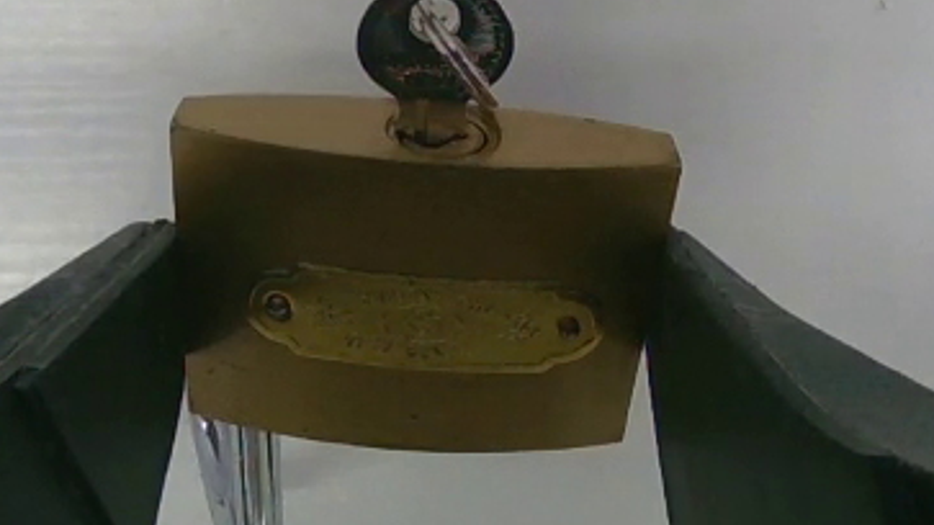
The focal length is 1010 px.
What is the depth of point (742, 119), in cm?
22.4
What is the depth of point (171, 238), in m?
0.14
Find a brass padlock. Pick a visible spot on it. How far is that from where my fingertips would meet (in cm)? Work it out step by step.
Where the fingertips would meet: at (420, 243), depth ≈ 15.0 cm
Brass padlock: at (420, 271), depth ≈ 13.4 cm
Forward = object depth - fingertip depth = 13.4 - 15.0 = -1.6 cm
Right of the fingertips ≈ 0.1 cm
Down from the fingertips ≈ 0.2 cm
Distance = √(forward² + right² + down²) = √((-1.6)² + 0.1² + 0.2²) = 1.6 cm
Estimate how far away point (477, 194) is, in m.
0.13
